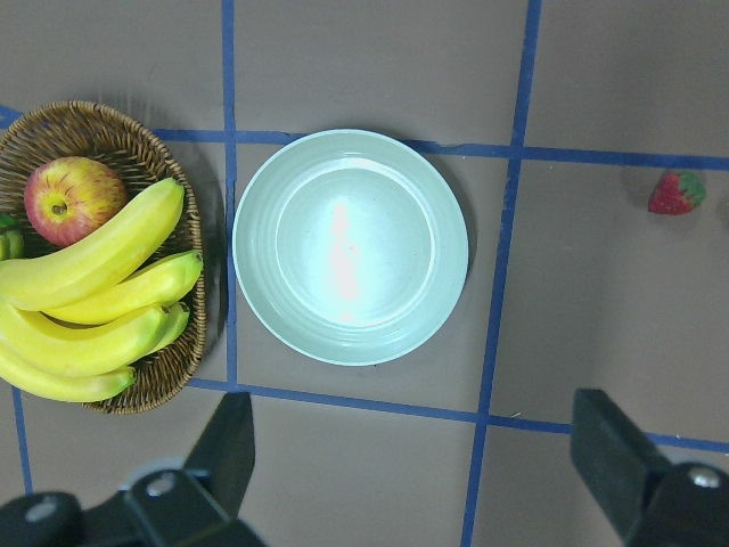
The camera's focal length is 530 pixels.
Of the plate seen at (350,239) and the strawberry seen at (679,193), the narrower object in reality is the strawberry.
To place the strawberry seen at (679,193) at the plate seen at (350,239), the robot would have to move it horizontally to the left in the image.
